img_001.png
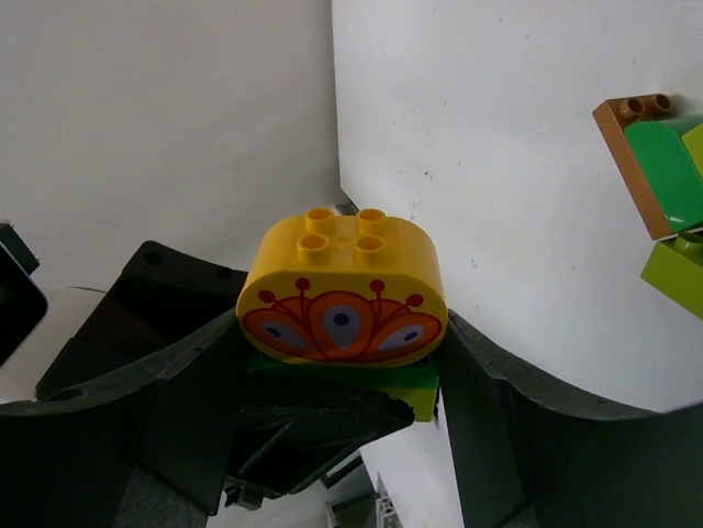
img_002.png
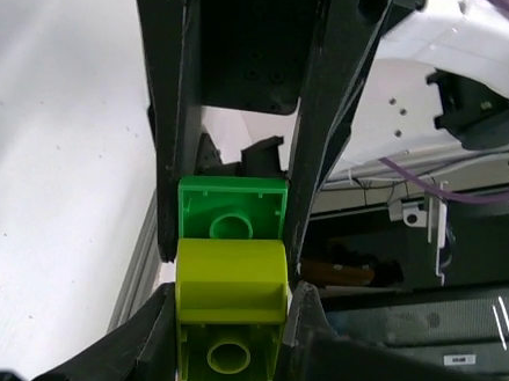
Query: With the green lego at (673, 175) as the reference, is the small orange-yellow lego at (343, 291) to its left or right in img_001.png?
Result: left
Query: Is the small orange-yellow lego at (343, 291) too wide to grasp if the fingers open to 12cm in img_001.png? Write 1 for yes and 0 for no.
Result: 0
